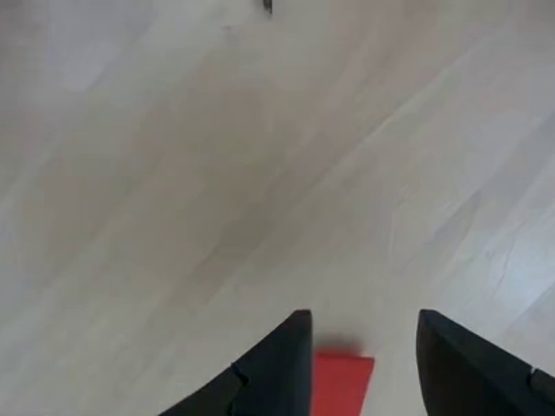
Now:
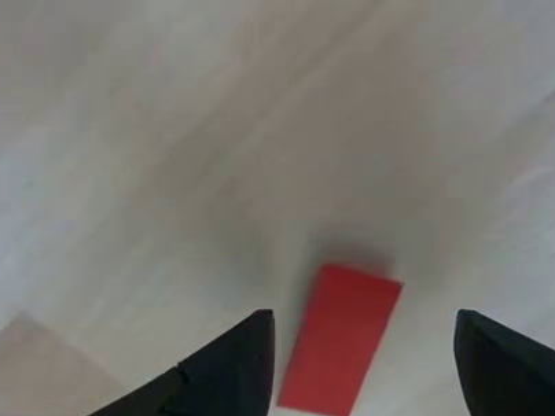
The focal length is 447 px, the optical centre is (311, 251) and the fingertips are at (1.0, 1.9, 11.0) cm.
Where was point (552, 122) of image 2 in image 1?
[463, 226]
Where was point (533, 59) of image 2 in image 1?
[446, 186]
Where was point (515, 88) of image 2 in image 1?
[436, 206]
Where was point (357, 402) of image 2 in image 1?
out of view
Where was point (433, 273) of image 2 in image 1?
[394, 345]
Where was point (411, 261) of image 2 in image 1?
[377, 338]
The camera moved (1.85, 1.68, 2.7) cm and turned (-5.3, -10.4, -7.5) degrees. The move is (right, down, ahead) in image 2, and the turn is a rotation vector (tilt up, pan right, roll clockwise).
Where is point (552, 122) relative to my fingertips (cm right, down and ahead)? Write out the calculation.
In image 1: (463, 226)
Lens distortion: small
Corrected for the turn = (463, 226) rotated by (5.3, 10.4, 7.5) degrees = (567, 208)
Disparity in y = 208 - 122 = 86 px
Pixels from centre = 208 - 251 = -43 px
Depth = (focal length * move down - pixels from centre * move ahead) / disparity = (447 * 1.68 - (-43) * 2.7) / 86 = (750.96 - (-116.1)) / 86 = 867.06 / 86 = 10.1 cm
Right of the camera = (x - centre x) * depth / focal length = (552 - 311) * 10.1 / 447 = 5.4 cm
Down from the camera = (y - centre y) * depth / focal length = (122 - 251) * 10.1 / 447 = -2.9 cm
From the fingertips = (right, down, depth) - fingertips = (5.4, -2.9, 10.1) - (1.0, 1.9, 11.0) = (4.4, -4.8, -0.9) cm
Between the fingers? no
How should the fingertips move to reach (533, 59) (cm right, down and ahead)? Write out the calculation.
In image 1: (446, 186)
Lens distortion: small
Corrected for the turn = (446, 186) rotated by (5.3, 10.4, 7.5) degrees = (555, 162)
Disparity in y = 162 - 59 = 103 px
Pixels from centre = 162 - 251 = -89 px
Depth = (focal length * move down - pixels from centre * move ahead) / disparity = (447 * 1.68 - (-89) * 2.7) / 103 = (750.96 - (-240.3)) / 103 = 991.26 / 103 = 9.6 cm
Right of the camera = (x - centre x) * depth / focal length = (533 - 311) * 9.6 / 447 = 4.8 cm
Down from the camera = (y - centre y) * depth / focal length = (59 - 251) * 9.6 / 447 = -4.1 cm
From the fingertips = (right, down, depth) - fingertips = (4.8, -4.1, 9.6) - (1.0, 1.9, 11.0) = (3.8, -6.0, -1.4) cm
Between the fingers? no
